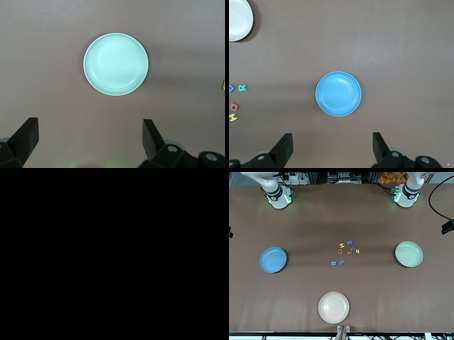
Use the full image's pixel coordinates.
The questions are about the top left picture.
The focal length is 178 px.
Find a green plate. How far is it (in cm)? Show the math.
Position in the image: (116, 63)
Opposite edges: (83, 64), (148, 64)
Size in pixels = 148 - 83 = 65 px
True size ≈ 20.0 cm
Distance from the camera = focal length · true size / size in pixels = 178 · 20.0 / 65 = 54.8 cm
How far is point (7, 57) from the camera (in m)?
0.584
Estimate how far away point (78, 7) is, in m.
0.539
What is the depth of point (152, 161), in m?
0.088
